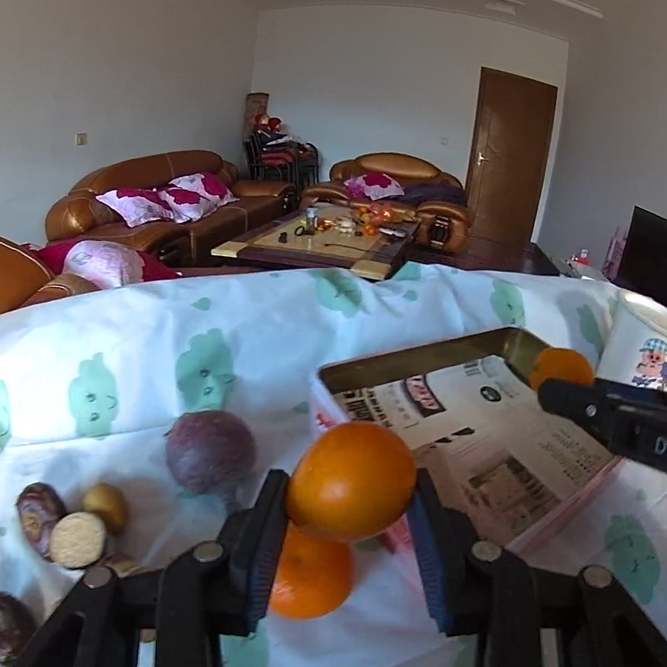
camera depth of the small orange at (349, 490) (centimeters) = 9.9
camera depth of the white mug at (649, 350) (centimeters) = 25.8
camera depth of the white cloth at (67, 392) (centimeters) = 22.5
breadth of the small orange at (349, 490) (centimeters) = 3.4
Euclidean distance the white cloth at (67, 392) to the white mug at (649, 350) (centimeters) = 47.8
